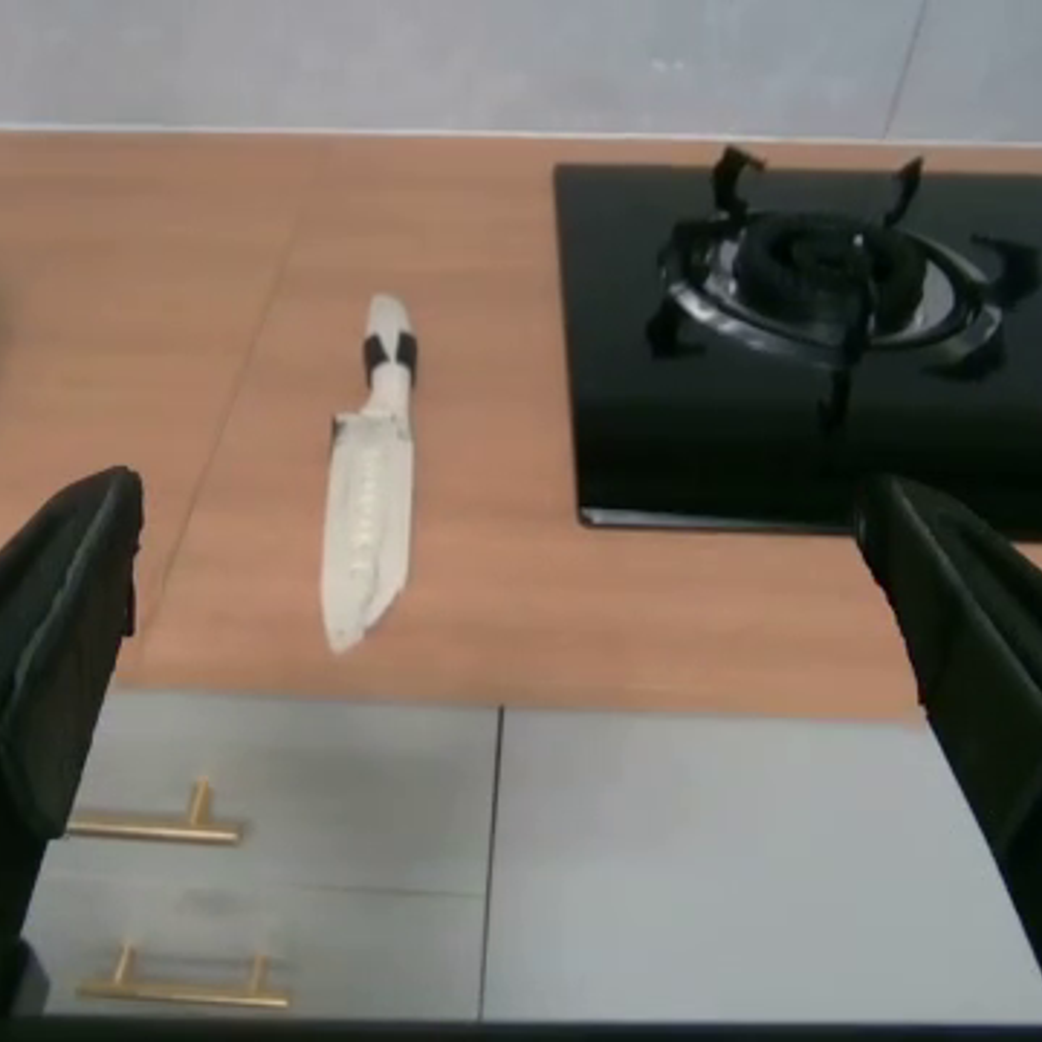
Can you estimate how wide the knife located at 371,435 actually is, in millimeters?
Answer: About 39 mm across.
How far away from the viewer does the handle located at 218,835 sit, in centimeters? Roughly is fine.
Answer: The handle located at 218,835 sits about 55 cm away.
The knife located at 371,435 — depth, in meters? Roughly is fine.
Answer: 0.48 m.
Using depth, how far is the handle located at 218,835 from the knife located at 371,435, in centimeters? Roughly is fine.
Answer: roughly 25 cm
